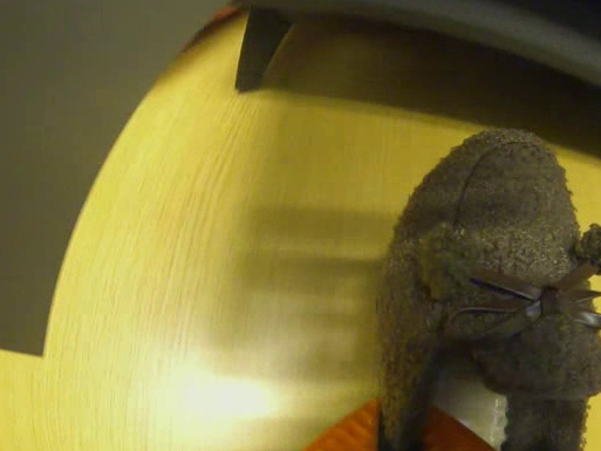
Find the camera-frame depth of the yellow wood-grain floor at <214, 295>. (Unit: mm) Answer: Approx. 189 millimeters.
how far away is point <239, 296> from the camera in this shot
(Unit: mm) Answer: Approx. 188 millimeters.
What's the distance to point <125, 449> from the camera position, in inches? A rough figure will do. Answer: Approx. 6 inches.
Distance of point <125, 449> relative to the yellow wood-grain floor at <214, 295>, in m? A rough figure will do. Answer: Approx. 0.11 meters.
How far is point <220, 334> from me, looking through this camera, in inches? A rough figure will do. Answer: Approx. 7 inches.
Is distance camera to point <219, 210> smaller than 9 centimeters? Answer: No.
